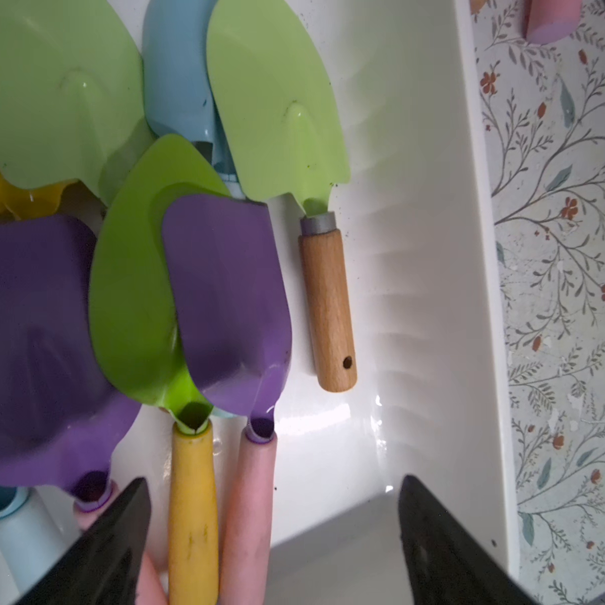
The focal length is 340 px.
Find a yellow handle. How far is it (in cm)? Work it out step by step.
Position in the image: (191, 498)
Edges: (169, 513), (217, 513)
Size in pixels = 217 - 169 = 48 px
True size ~ 2.0 cm
Depth = focal length * true size / size in pixels = 340 * 2.0 / 48 = 14.2 cm
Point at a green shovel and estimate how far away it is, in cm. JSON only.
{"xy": [134, 271], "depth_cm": 12.4}
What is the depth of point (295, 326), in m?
0.187
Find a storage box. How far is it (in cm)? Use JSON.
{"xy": [418, 262], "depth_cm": 16.5}
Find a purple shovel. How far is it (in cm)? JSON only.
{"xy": [229, 304], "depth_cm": 13.3}
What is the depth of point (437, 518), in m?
0.076
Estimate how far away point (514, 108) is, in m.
0.221
